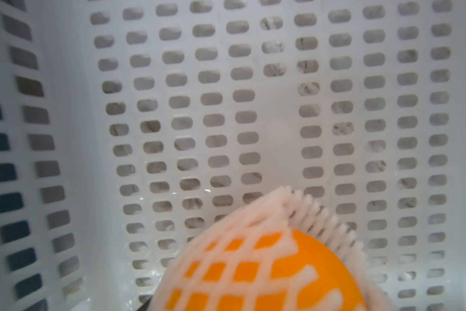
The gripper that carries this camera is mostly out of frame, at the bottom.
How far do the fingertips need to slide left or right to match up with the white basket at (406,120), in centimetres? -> About 7.0 cm right.
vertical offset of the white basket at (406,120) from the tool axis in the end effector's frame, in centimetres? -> Go 6.7 cm up.
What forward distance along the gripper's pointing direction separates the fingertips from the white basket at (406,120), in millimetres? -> 42 mm ahead.
